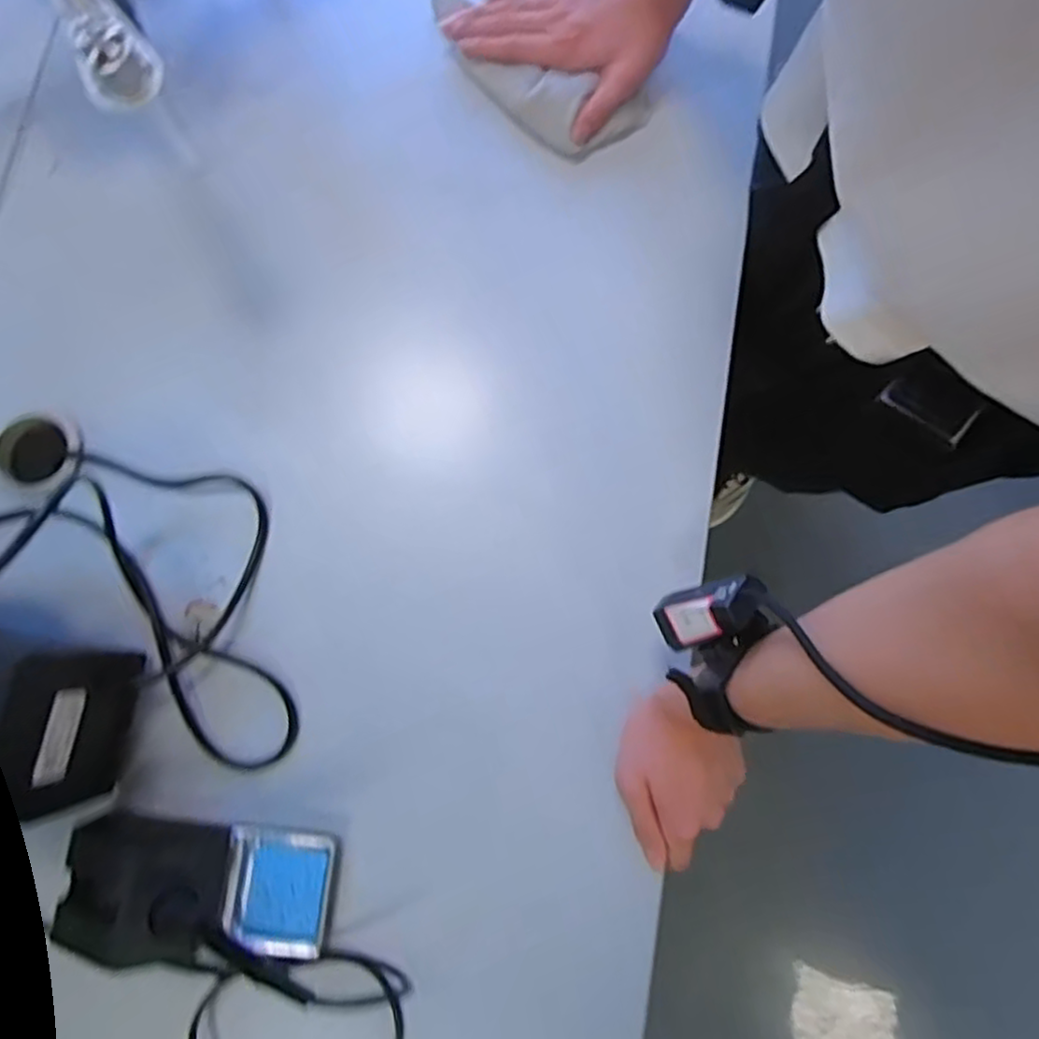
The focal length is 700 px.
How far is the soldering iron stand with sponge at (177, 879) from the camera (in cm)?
42.6
